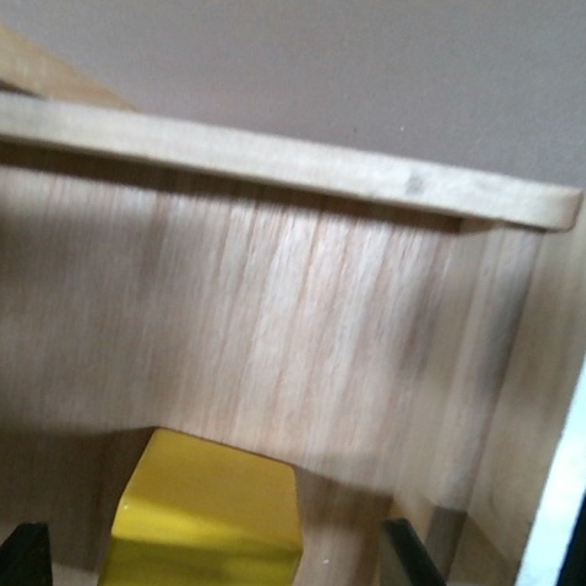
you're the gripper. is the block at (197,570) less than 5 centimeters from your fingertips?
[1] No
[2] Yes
2
